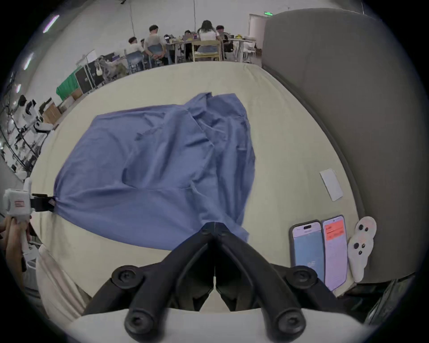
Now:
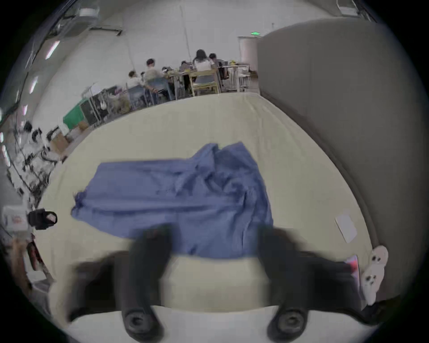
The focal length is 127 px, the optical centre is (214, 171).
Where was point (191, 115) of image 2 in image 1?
[189, 74]
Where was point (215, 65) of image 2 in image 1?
[220, 37]
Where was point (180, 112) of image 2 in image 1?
[178, 72]
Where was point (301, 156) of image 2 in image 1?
[291, 117]
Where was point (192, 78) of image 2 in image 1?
[194, 46]
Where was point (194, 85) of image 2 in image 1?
[195, 53]
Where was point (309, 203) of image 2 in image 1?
[295, 154]
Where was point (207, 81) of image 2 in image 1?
[209, 51]
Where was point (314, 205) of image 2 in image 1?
[300, 157]
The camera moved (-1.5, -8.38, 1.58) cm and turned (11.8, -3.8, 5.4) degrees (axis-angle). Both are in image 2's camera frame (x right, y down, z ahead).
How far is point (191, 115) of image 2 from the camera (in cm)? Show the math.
Same point in image 1: (189, 74)
Lens distortion: too large to triangulate
Estimated depth ≈ 66.4 cm
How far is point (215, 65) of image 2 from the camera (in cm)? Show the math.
Same point in image 1: (220, 37)
Lens distortion: too large to triangulate
Estimated depth ≈ 202.6 cm
